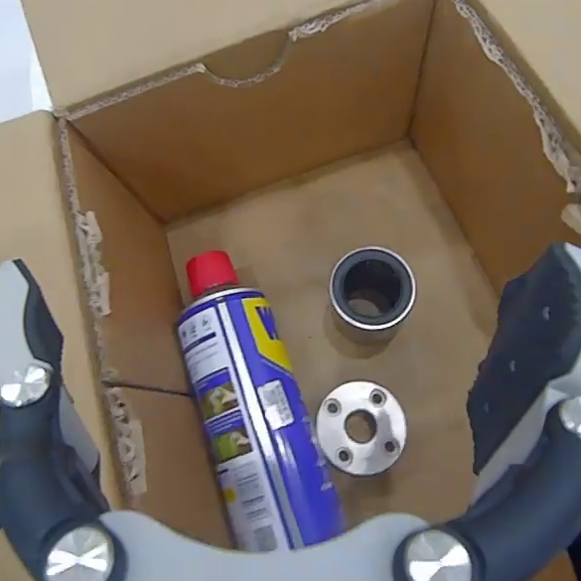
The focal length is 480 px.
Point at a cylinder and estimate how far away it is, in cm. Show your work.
Pixel: (373, 284)
Opposite edges: (329, 295), (415, 295)
Apparent size = 415 − 329 = 86 px
Physical size ≈ 5.3 cm
Depth = focal length × physical size / apparent size = 480 × 5.3 / 86 = 29.6 cm
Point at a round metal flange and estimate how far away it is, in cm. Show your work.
Pixel: (364, 400)
Opposite edges: (361, 381), (361, 476)
Apparent size = 476 − 381 = 95 px
Physical size ≈ 5.6 cm
Depth = focal length × physical size / apparent size = 480 × 5.6 / 95 = 28.3 cm
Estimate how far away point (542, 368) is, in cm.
7.7
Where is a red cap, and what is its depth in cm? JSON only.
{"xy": [211, 269], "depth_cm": 32.0}
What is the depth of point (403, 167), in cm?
38.0
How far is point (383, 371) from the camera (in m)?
0.327
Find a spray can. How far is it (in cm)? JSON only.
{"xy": [281, 499], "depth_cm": 25.0}
